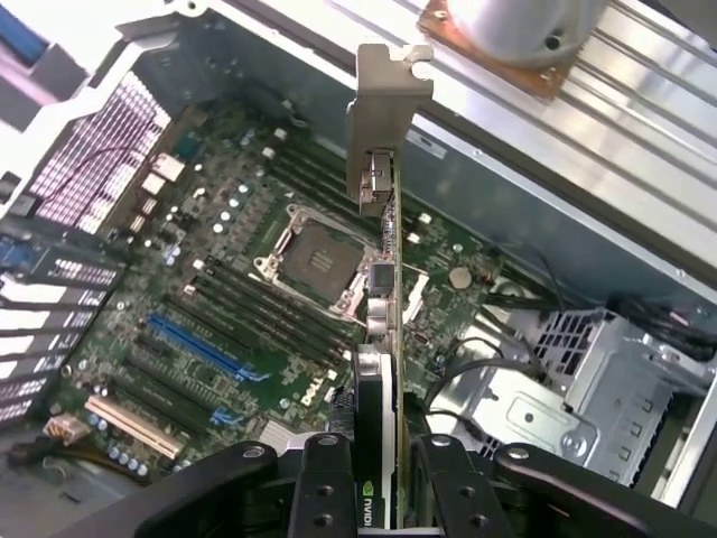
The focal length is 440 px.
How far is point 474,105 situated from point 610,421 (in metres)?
0.306

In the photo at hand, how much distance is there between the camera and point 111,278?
36.9cm

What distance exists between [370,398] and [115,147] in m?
0.286

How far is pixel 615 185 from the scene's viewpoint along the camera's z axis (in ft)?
1.417

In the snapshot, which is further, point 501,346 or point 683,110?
point 683,110

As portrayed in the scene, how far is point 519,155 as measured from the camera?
0.254 metres

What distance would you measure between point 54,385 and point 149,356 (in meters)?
0.083

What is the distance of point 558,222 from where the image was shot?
272mm

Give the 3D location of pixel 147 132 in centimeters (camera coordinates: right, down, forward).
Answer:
(-16.3, -11.0, 34.0)

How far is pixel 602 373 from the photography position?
31.5cm

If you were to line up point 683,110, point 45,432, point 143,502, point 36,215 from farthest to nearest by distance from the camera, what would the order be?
point 683,110 → point 45,432 → point 36,215 → point 143,502

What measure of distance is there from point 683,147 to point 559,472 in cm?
48.2

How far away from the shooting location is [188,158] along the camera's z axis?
39.2 centimetres

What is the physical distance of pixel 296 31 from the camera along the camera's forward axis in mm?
256

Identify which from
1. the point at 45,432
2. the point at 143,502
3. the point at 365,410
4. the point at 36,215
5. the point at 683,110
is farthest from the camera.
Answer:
the point at 683,110

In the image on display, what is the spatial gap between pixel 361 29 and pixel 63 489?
1.543ft

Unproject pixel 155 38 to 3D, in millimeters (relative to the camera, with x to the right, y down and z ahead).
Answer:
(-124, -144, 267)

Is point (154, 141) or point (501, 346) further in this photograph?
point (501, 346)

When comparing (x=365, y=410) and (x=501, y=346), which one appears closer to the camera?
(x=365, y=410)

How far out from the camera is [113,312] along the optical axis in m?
0.380

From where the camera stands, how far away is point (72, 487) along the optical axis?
32.0cm

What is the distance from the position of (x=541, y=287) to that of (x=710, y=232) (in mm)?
182

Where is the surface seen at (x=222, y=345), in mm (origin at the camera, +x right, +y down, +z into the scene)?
(-116, 62, 379)
